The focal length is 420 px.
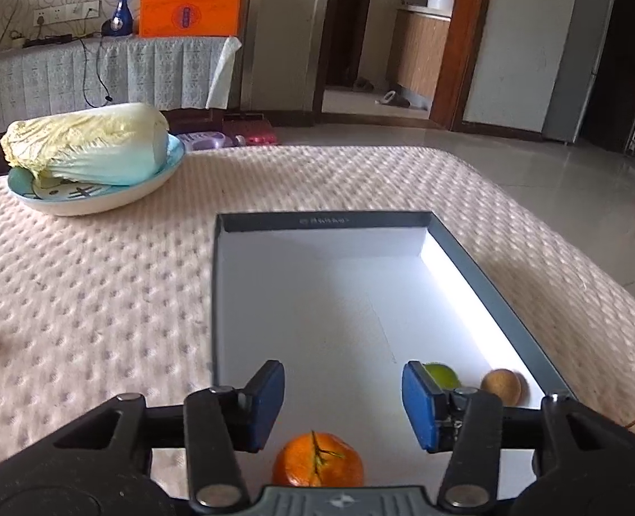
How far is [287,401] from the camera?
215 mm

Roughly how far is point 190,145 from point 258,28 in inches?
29.69

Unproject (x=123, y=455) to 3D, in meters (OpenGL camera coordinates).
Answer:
(-0.037, -0.037, -0.067)

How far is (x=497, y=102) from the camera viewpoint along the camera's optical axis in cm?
250.3

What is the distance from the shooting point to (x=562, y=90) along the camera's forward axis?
261.4cm

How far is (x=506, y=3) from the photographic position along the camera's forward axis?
6.783ft

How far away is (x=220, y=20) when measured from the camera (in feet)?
4.630

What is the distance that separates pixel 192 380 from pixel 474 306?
186mm

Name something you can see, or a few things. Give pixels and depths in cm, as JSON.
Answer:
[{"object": "box", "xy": [329, 308], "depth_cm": 27.9}, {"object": "shallow glazed plate", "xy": [81, 202], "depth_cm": 31.7}, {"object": "bench", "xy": [64, 280], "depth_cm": 27.7}]

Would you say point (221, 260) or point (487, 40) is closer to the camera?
point (221, 260)

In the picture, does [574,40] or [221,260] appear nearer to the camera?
[221,260]

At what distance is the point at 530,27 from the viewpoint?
2206 mm

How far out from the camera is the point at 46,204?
31.3 centimetres

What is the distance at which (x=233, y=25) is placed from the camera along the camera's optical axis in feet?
4.703

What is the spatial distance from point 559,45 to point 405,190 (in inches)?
112.28

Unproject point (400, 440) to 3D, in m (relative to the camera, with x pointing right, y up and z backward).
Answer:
(0.042, -0.093, -0.197)

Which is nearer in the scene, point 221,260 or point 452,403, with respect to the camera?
point 452,403

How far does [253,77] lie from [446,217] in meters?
1.808
